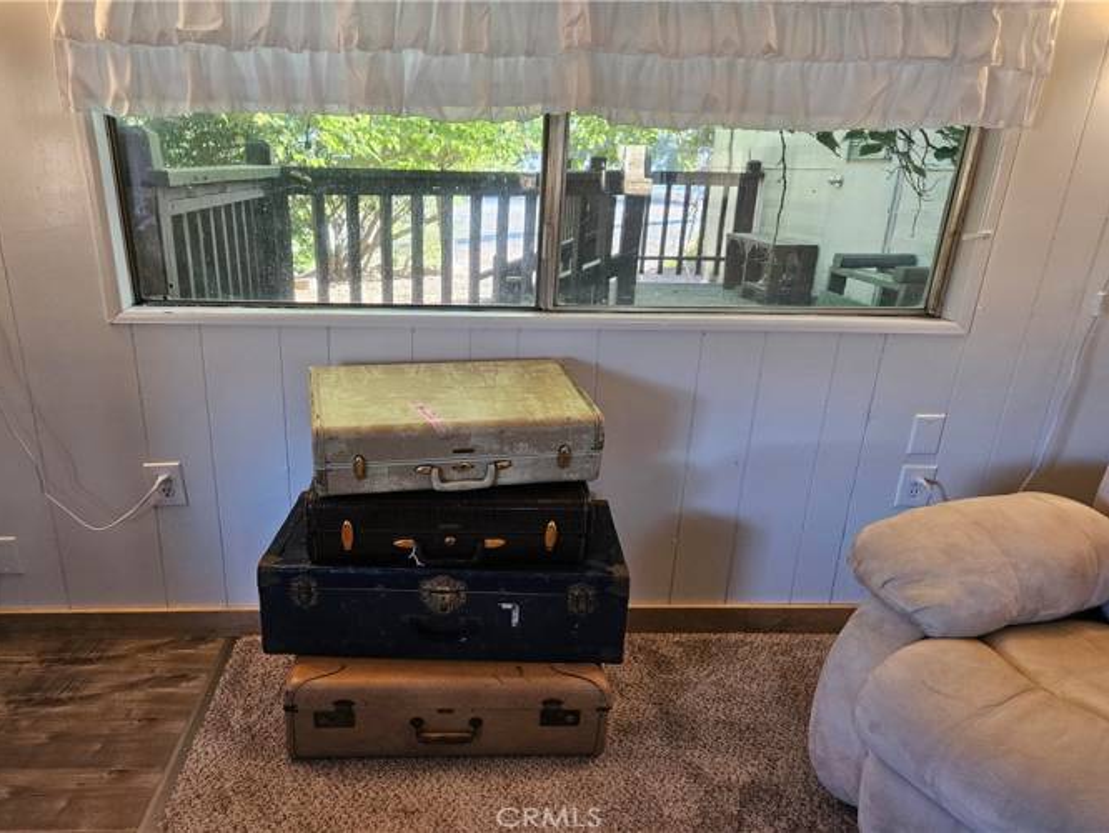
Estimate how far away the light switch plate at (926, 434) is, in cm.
172.4
